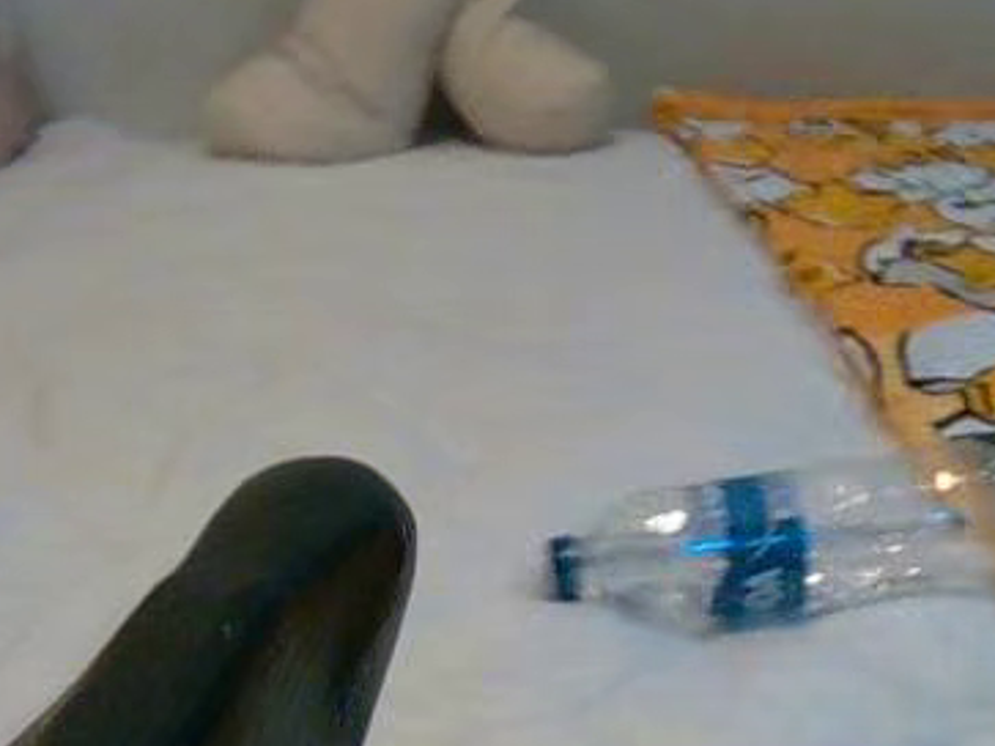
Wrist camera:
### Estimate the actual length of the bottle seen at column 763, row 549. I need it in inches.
That's around 7.8 inches.

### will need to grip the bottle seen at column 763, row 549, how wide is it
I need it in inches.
Best guess: 2.5 inches.

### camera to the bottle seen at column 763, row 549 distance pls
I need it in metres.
Its depth is about 0.466 metres.

